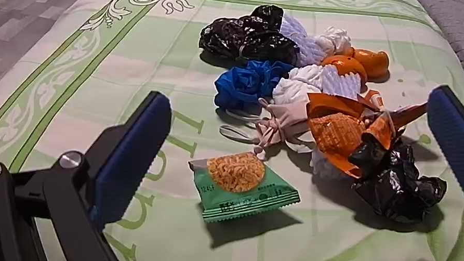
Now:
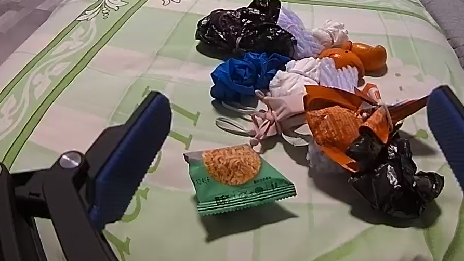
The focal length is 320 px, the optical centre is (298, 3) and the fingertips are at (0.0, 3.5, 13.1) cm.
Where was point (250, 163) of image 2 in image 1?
[254, 171]
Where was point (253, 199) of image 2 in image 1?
[257, 206]
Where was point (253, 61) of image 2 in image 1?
[257, 69]
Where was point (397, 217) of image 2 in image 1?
[400, 221]
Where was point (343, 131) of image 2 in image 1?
[346, 138]
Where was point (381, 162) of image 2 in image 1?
[384, 168]
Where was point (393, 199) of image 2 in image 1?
[395, 204]
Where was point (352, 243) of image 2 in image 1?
[355, 248]
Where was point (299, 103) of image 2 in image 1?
[302, 110]
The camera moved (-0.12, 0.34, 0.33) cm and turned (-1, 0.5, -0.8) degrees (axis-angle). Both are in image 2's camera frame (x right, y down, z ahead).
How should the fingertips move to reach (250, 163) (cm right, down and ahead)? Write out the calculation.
Same point in image 1: (254, 171)
Lens distortion: too large to triangulate
Depth ~ 23.3 cm
Right of the camera ~ -3.9 cm
Down from the camera ~ 12.9 cm
Offset = (right, down, depth) - fingertips = (-3.9, 12.9, 23.3) - (0.0, 3.5, 13.1) = (-3.9, 9.4, 10.2) cm
Between the fingers? no
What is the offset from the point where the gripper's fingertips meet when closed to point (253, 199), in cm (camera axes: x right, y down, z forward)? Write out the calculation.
Same point in image 1: (257, 206)
Lens distortion: too large to triangulate
Depth ~ 21.2 cm
Right of the camera ~ -3.5 cm
Down from the camera ~ 15.2 cm
Offset = (right, down, depth) - fingertips = (-3.5, 15.2, 21.2) - (0.0, 3.5, 13.1) = (-3.5, 11.7, 8.1) cm
Between the fingers? no
